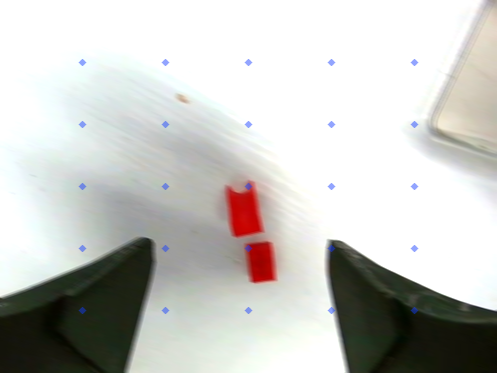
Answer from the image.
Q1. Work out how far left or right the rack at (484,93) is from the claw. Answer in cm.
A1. Right 13.5 cm

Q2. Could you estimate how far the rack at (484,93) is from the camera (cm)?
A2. 18.6 cm

